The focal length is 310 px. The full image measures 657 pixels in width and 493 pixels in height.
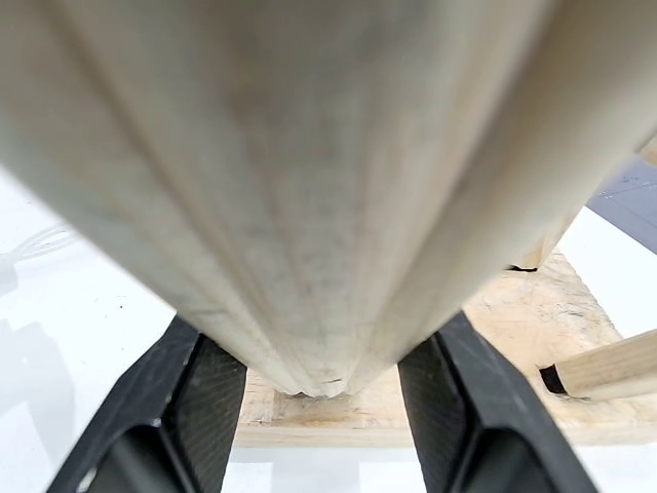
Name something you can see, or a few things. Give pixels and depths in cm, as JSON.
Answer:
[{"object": "leg", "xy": [307, 185], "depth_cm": 4.0}]

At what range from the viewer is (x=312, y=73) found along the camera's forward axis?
31 millimetres

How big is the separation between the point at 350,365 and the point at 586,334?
0.13m

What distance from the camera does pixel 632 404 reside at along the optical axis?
136 millimetres

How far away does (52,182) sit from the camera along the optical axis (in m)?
0.04

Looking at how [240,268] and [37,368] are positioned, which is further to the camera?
[37,368]

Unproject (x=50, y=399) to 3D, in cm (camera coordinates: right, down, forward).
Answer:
(-13.6, 6.6, 15.3)

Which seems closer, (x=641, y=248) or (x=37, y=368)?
(x=37, y=368)

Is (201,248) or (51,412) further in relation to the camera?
(51,412)

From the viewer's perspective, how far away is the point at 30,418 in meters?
0.15

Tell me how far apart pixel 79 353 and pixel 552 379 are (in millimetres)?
234

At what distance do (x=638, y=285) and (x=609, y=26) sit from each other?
29.0 cm

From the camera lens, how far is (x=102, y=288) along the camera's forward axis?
0.20m

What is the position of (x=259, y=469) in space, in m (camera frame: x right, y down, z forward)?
(-0.027, 0.084, 0.129)

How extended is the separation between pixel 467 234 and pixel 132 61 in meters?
0.05

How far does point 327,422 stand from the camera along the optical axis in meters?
0.12

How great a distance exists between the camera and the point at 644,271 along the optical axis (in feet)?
0.79

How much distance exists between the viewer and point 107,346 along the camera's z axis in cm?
17.4
